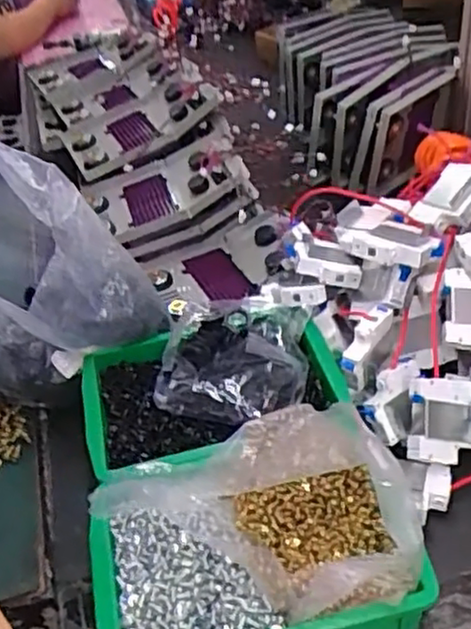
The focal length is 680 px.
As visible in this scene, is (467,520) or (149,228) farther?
(149,228)

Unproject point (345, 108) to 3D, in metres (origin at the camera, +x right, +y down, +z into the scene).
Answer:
(0.155, -0.291, 0.981)

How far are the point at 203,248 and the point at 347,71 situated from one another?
1.253 feet

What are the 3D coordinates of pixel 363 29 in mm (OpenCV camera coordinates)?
(208, -459, 1126)

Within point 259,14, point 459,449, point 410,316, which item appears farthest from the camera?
point 259,14

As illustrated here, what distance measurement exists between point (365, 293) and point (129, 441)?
11.74 inches

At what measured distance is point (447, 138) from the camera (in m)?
0.969

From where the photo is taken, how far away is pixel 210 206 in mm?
913

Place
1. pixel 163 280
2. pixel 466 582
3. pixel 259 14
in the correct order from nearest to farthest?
pixel 466 582 < pixel 163 280 < pixel 259 14

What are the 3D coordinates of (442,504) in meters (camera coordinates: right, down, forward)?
(0.186, 0.171, 0.610)

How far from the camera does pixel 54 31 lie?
5.668 feet

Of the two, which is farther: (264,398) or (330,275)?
(330,275)

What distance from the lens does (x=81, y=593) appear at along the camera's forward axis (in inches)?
23.48

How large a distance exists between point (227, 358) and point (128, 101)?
65.0 centimetres

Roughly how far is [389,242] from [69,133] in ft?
2.020

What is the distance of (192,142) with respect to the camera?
3.365 ft

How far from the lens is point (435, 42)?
113.1cm

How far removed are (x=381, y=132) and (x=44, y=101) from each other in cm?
60.5

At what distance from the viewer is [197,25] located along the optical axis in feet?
5.588

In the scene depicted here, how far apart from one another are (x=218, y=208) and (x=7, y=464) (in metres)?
0.424

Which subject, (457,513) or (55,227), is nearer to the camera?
(457,513)

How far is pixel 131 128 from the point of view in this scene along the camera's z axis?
3.517 ft

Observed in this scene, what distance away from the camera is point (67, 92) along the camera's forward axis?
1.212 m
